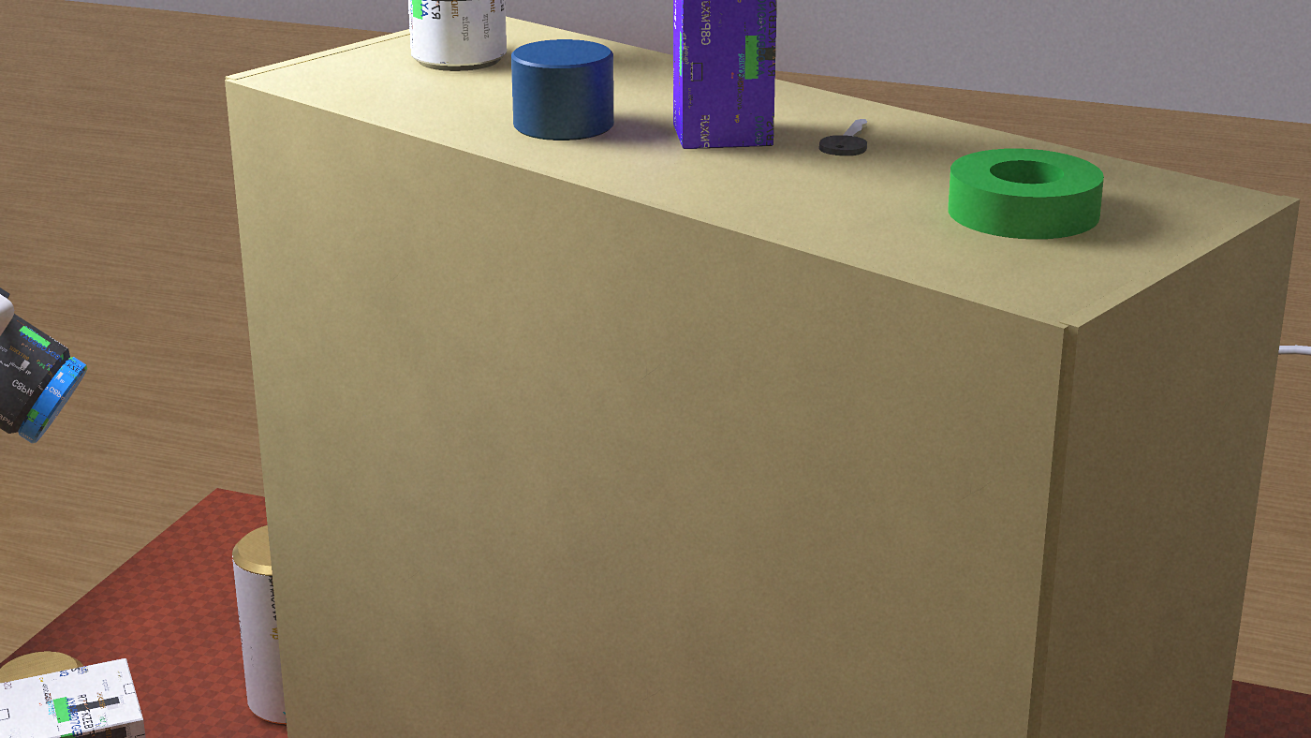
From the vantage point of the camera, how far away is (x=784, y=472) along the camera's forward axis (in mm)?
870

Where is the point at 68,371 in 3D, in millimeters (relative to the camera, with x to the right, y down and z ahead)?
(-439, 2, 1466)

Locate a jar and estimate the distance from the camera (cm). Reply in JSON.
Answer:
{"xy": [34, 379], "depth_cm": 144.8}

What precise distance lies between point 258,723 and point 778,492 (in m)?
0.564

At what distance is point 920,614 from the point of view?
2.763 feet

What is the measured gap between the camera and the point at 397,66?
42.58 inches

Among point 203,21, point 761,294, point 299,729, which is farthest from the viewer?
point 203,21

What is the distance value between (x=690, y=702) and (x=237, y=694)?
48.4cm

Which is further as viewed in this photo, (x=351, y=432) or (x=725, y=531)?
(x=351, y=432)

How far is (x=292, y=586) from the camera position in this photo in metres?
1.174

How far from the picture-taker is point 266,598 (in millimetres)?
1258

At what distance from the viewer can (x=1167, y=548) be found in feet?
2.863

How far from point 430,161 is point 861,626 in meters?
0.311

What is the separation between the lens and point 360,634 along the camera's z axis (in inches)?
44.94

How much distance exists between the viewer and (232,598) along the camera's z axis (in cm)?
145.0

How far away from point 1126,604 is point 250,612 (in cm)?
62.6

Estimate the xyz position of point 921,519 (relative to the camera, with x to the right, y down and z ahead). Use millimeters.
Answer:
(112, 63, 825)

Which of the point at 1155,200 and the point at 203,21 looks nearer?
the point at 1155,200
